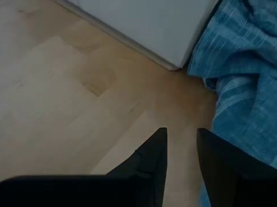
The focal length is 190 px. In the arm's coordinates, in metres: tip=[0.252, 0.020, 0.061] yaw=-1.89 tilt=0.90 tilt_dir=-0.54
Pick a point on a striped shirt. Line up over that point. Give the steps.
Striped shirt: at (269, 86)
Where the gripper would land: (158, 162)
Offset right in the picture ≈ 0.078 m
Offset up in the picture ≈ 0.053 m
Picture right, in the arm's axes = (cos(yaw), sin(yaw)) = (cos(-1.89), sin(-1.89)) = (-0.314, -0.949)
Picture up, in the arm's axes = (-sin(yaw), cos(yaw)) = (0.949, -0.314)
Move = offset right × picture right + offset up × picture up = 0.078 × (-0.314, -0.949) + 0.053 × (0.949, -0.314) = (0.026, -0.091) m
New position = tip + move = (0.252, 0.020) + (0.026, -0.091) = (0.278, -0.071) m
Length of the move = √(0.026² + (-0.091)²) = 0.095 m
Lined up already (within 0.02 m)? 0.095 ≥ 0.02, so no
